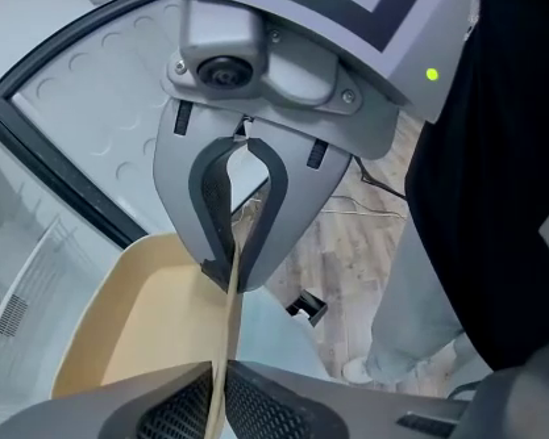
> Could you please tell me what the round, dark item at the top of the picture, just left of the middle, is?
It is a camera lens mounted on the grey robot gripper.
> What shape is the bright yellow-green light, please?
The light is round, like a small dot.
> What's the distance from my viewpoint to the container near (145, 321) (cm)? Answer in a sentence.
From the viewpoint of this photo, the container near (145, 321) is 13.0 centimeters away.
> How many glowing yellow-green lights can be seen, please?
Just one
